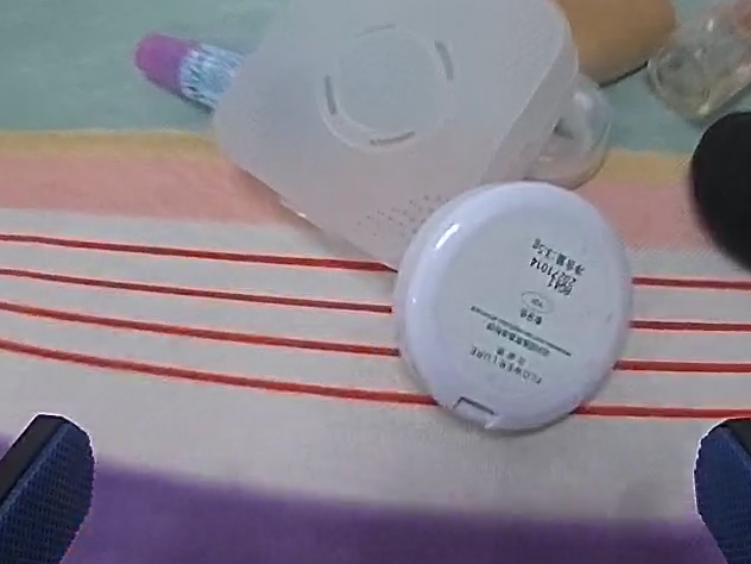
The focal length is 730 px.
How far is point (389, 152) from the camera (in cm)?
18.0
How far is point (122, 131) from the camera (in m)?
0.233
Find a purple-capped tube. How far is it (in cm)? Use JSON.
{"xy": [185, 61], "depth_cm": 22.6}
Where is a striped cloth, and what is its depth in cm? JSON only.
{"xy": [278, 541], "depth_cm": 16.3}
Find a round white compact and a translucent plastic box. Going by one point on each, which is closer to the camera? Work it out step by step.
Round white compact: at (513, 306), depth ≈ 15.7 cm
Translucent plastic box: at (398, 91), depth ≈ 18.3 cm
Depths: 15.7 < 18.3
Closer to the camera: round white compact
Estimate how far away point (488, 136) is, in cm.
17.3
